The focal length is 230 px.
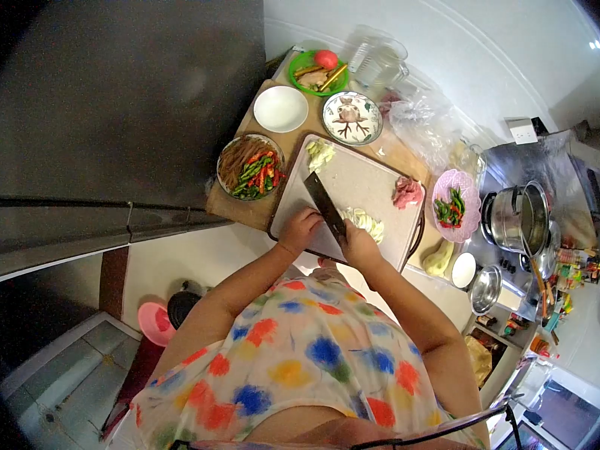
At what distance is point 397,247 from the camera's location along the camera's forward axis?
61.9 cm

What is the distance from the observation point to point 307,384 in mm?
200

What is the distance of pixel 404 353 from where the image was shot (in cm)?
24.5

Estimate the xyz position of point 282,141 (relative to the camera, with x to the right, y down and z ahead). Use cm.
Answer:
(-5.0, -22.9, 60.0)

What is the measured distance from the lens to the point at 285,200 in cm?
57.7

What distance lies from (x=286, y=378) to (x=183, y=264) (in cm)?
143.5

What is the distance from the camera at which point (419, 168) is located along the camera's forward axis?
63.7cm

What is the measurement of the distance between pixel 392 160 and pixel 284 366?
60.9cm

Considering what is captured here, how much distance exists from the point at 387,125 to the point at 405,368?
24.20 inches

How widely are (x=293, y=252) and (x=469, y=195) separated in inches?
25.94

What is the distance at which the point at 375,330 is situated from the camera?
0.910ft

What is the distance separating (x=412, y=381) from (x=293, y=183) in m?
0.499

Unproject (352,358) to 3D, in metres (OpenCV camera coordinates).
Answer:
(0.062, 0.161, 0.239)

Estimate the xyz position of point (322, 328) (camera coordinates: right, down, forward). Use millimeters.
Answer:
(28, 133, 276)

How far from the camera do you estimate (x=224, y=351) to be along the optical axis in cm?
23.1

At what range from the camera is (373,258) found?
0.425 metres

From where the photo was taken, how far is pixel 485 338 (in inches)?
49.21
